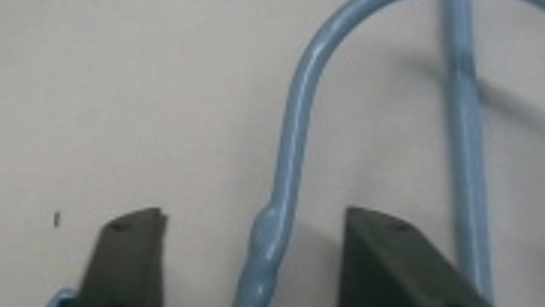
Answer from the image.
The image puts the point at [94, 10] at a depth of 148mm.
Between the point at [444, 164] and the point at [94, 10], the distance is 82mm.
The image puts the point at [320, 13] at a depth of 138mm.
The depth of the point at [67, 206] is 129mm.
